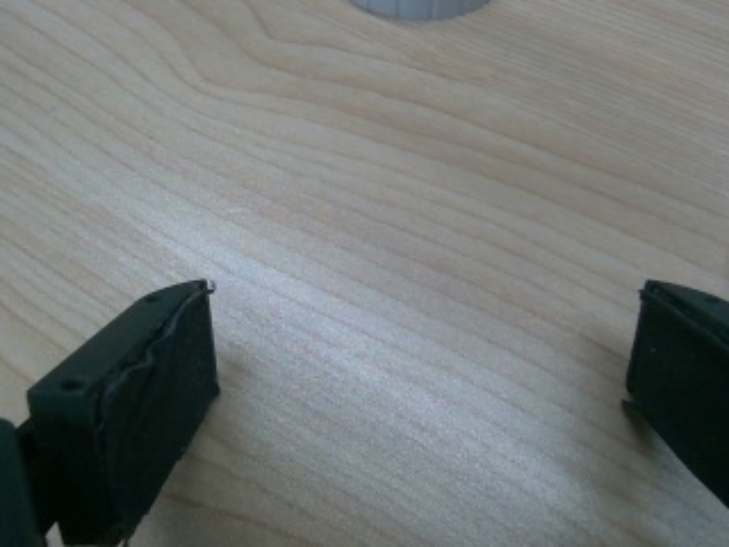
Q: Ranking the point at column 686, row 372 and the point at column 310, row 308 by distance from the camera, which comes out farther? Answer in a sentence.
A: Of the point at column 686, row 372 and the point at column 310, row 308, the camera is farther from the point at column 310, row 308.
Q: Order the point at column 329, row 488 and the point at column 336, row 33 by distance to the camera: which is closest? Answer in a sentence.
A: In the comparison between the point at column 329, row 488 and the point at column 336, row 33, the closer to the camera is the point at column 329, row 488.
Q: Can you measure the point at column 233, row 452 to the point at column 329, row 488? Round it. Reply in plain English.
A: Straight-line distance, the point at column 233, row 452 to the point at column 329, row 488: 2 cm.
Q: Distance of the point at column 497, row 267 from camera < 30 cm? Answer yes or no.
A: Yes
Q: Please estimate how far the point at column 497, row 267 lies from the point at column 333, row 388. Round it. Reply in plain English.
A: Straight-line distance, the point at column 497, row 267 to the point at column 333, row 388: 5 cm.
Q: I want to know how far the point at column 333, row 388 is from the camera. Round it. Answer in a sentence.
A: The depth of the point at column 333, row 388 is 10 cm.
